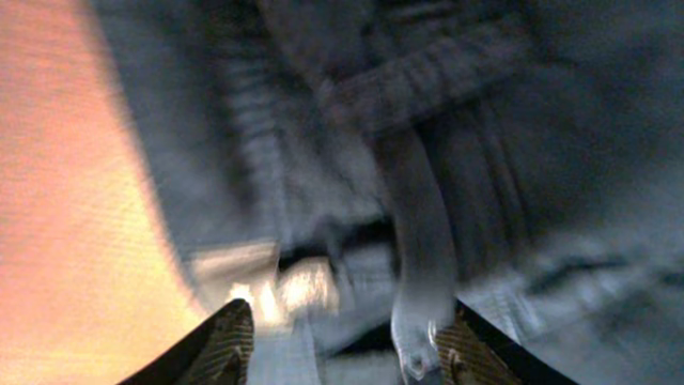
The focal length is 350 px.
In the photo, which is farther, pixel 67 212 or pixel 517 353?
pixel 67 212

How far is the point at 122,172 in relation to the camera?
0.107 meters

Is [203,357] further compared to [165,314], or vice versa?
[165,314]

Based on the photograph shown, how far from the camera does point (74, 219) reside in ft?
0.376

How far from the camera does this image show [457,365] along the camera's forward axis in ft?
0.265

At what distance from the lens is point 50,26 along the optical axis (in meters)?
0.089

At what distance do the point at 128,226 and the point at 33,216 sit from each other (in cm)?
2.9

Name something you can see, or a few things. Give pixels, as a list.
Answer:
- blurred waistband (429, 74)

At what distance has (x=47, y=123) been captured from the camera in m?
0.099

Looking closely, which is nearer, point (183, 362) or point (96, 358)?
point (183, 362)

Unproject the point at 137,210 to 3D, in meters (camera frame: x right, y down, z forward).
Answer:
(-0.068, 0.005, 0.114)

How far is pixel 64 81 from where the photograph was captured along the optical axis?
95mm

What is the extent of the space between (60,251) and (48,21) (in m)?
0.075

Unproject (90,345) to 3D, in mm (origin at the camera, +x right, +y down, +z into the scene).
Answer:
(-106, 63, 143)

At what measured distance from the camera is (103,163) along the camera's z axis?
4.17 inches

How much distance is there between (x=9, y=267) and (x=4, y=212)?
0.024m

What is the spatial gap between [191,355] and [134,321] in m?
0.098

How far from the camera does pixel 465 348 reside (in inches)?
2.92
